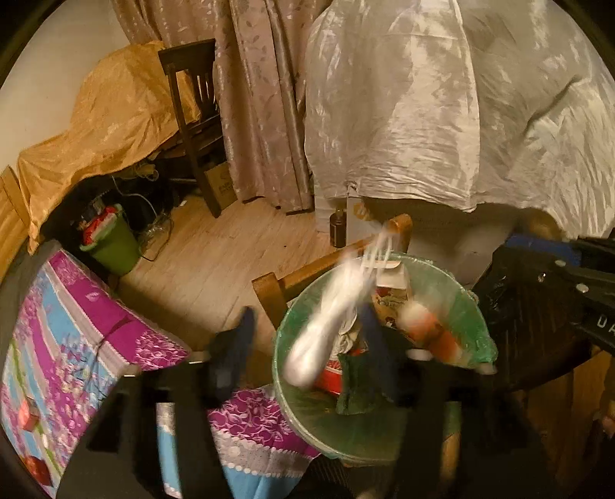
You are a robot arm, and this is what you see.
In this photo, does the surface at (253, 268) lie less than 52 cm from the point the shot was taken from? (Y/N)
N
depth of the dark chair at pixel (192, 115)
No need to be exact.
The camera's distance to the dark chair at pixel (192, 115) comes out to 90 cm.
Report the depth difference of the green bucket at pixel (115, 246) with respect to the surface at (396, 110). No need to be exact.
The depth offset of the green bucket at pixel (115, 246) relative to the surface at (396, 110) is 61 cm.
